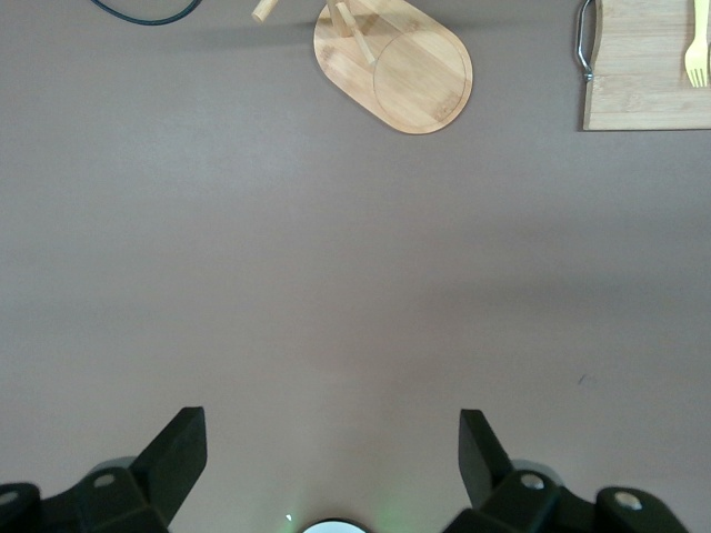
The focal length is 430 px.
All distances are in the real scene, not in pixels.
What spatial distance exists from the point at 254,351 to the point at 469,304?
1.077ft

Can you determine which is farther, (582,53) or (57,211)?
(57,211)

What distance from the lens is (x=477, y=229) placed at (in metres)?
0.605

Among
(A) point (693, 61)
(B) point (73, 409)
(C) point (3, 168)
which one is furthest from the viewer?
(B) point (73, 409)

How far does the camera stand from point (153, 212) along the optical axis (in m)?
0.616

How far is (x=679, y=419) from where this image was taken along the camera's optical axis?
0.653m

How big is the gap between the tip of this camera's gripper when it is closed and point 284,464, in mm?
596

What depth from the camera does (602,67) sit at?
0.540 m

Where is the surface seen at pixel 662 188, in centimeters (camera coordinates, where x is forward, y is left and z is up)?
(58.4, -41.6, 11.4)

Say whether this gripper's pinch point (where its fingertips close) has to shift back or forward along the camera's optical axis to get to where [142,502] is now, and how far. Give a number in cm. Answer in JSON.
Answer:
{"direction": "back", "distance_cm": 6.5}

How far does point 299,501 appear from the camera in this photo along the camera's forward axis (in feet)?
2.322

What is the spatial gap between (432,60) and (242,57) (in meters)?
0.250

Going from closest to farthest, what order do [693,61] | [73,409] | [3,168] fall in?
1. [693,61]
2. [3,168]
3. [73,409]

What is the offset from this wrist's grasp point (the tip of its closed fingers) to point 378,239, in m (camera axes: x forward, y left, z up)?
(0.448, -0.038, 0.108)

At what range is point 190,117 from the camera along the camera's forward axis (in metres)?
0.586

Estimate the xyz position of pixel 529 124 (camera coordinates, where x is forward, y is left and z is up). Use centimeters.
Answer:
(57.3, -22.8, 19.6)

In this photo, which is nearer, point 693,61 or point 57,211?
point 693,61

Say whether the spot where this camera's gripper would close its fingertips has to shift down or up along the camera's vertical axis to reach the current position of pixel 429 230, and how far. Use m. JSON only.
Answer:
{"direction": "up", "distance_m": 0.120}

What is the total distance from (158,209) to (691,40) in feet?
2.395

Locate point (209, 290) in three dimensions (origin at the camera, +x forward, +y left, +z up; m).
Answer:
(0.637, 0.222, -0.028)

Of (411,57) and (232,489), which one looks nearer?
(411,57)

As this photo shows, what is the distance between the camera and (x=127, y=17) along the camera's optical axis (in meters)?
0.563

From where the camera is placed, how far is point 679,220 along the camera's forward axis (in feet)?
1.944

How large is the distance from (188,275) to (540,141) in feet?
1.743

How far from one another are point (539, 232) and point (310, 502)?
0.559 meters

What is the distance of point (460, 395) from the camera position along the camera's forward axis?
25.90 inches

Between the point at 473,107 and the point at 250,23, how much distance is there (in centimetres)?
31.3
